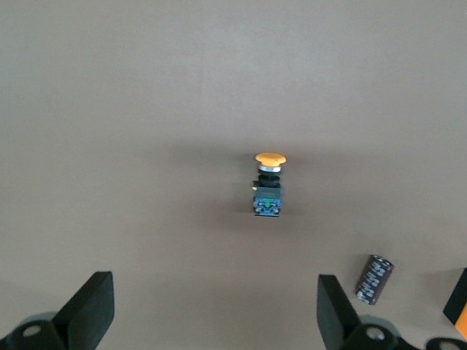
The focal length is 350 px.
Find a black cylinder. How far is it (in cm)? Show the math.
Pixel: (373, 278)
Opposite edges: (362, 300), (383, 258)
Span in pixels = √((383 − 362)² + (300 − 258)²) = 47 px
True span ≈ 6.6 cm
Depth = focal length × true span ÷ span in pixels = 350 × 6.6 ÷ 47 = 49.1 cm
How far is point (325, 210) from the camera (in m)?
0.479
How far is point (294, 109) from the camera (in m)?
0.459
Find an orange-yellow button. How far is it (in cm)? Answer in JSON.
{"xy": [267, 179], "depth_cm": 45.2}
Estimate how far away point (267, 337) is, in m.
0.515
